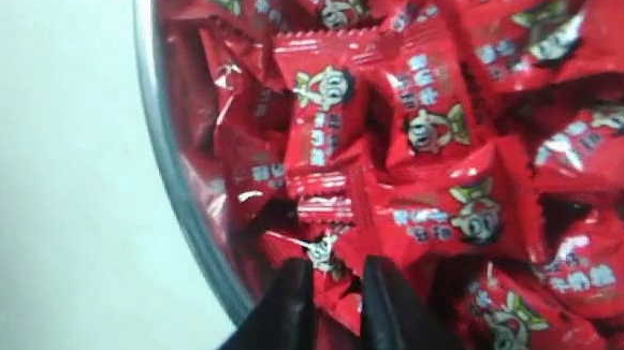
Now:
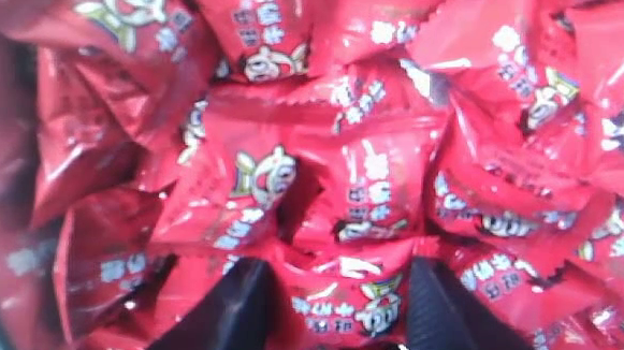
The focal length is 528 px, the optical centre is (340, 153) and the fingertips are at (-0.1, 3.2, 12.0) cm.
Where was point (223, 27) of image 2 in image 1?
out of view
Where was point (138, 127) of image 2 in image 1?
[263, 74]
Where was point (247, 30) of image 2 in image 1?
out of view
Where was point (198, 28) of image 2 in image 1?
out of view
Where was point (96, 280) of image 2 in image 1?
[250, 178]
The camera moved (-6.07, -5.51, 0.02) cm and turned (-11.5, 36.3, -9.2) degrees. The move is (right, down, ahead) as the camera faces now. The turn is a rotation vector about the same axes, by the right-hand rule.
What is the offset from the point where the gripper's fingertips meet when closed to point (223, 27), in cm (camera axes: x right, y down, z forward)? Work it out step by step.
Same point in image 1: out of view, so can't triangulate
Depth ≈ 10.4 cm
Right of the camera = (x - centre x) × depth / focal length = (223 - 340) × 10.4 / 528 = -2.3 cm
Down from the camera = (y - centre y) × depth / focal length = (27 - 153) × 10.4 / 528 = -2.5 cm
Offset = (right, down, depth) - fingertips = (-2.3, -2.5, 10.4) - (-0.1, 3.2, 12.0) = (-2.2, -5.7, -1.6) cm
Would closing now pinch that exact spot? no
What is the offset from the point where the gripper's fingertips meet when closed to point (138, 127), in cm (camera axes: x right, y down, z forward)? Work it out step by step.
Same point in image 1: (263, 74)
Lens distortion: small
With the camera's turn undone = (263, 74) rotated by (11.5, -36.3, 9.2) degrees = (-168, -152)
Disparity in x = -168 - 138 = -306 px
Pixels from centre = -168 - 340 = -508 px
Depth = (focal length × move right - pixels from centre × move ahead) / disparity = (528 × (-6.07) - (-508) × 0.02) / (-306) = (-3204.96 - (-10.16)) / (-306) = -3194.8 / (-306) = 10.4 cm
Right of the camera = (x - centre x) × depth / focal length = (138 - 340) × 10.4 / 528 = -4.0 cm
Down from the camera = (y - centre y) × depth / focal length = (127 - 153) × 10.4 / 528 = -0.5 cm
Offset = (right, down, depth) - fingertips = (-4.0, -0.5, 10.4) - (-0.1, 3.2, 12.0) = (-3.9, -3.7, -1.6) cm
Would closing now pinch that exact spot? no
